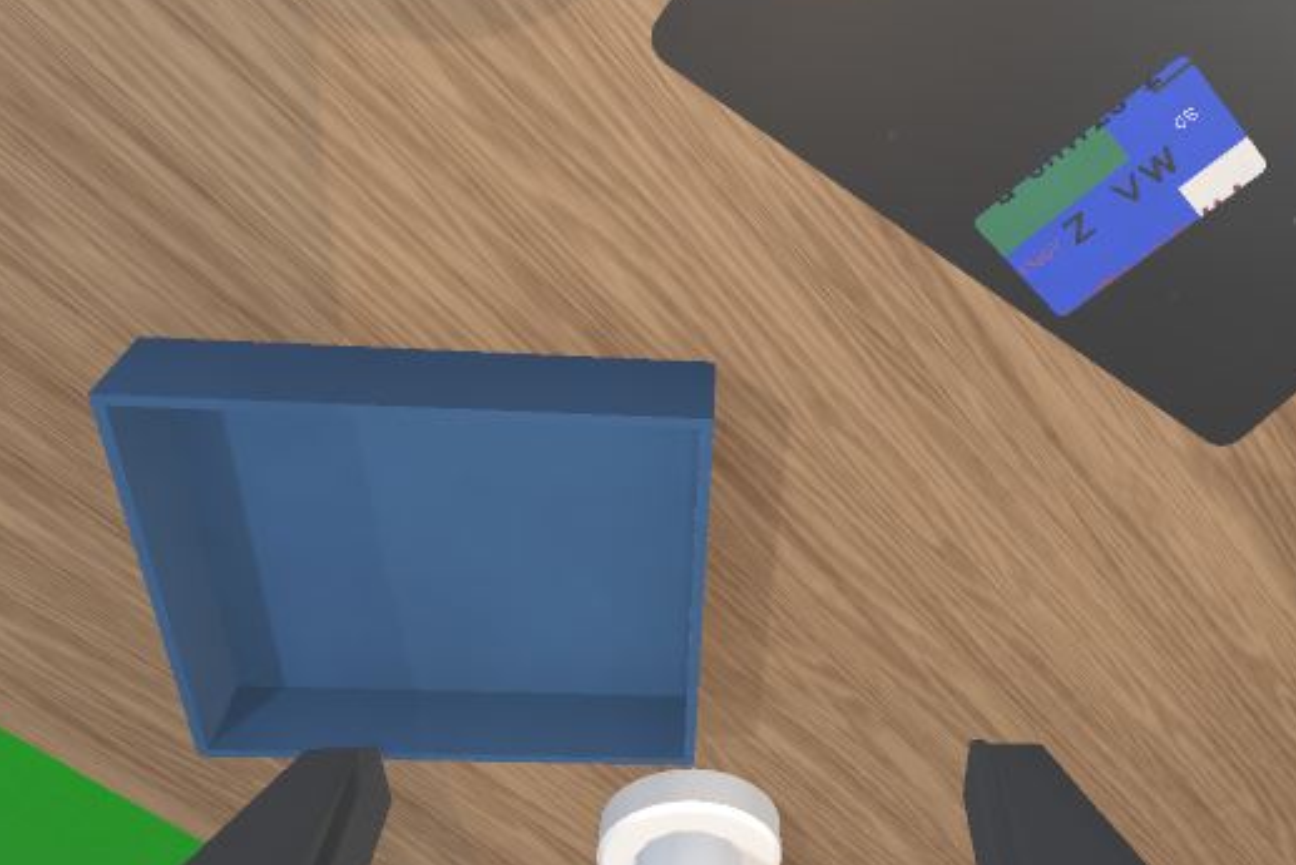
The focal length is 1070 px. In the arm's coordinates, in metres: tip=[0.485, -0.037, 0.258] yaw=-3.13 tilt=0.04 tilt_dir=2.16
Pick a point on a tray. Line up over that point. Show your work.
Tray: at (419, 545)
Spot straight below the gripper: (709, 83)
Error right in the image ≈ -0.122 m
Error up in the image ≈ -0.190 m
Image right, in the arm's axes = (cos(yaw), sin(yaw)) = (cos(-3.13), sin(-3.13)) = (-1.000, -0.012)
Image up, in the arm's axes = (-sin(yaw), cos(yaw)) = (0.012, -1.000)
Move = error right × image right + error up × image up = -0.122 × (-1.000, -0.012) + (-0.190) × (0.012, -1.000) = (0.120, 0.191) m
New position = tip + move = (0.485, -0.037) + (0.120, 0.191) = (0.605, 0.154) m
Length of the move = √(0.120² + 0.191²) = 0.226 m
Lined up to begin with (within 0.02 m)? 0.226 ≥ 0.02, so no
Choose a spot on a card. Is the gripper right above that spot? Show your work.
Card: at (1121, 189)
Spot straight below the gripper: (709, 83)
Error right in the image ≈ 0.140 m
Error up in the image ≈ -0.038 m
Image right, in the arm's axes = (cos(yaw), sin(yaw)) = (cos(-3.13), sin(-3.13)) = (-1.000, -0.012)
Image up, in the arm's axes = (-sin(yaw), cos(yaw)) = (0.012, -1.000)
Move = error right × image right + error up × image up = 0.140 × (-1.000, -0.012) + (-0.038) × (0.012, -1.000) = (-0.140, 0.036) m
New position = tip + move = (0.485, -0.037) + (-0.140, 0.036) = (0.345, -0.001) m
Length of the move = √((-0.140)² + 0.036²) = 0.145 m
Lined up (within 0.02 m)? 0.145 ≥ 0.02, so no
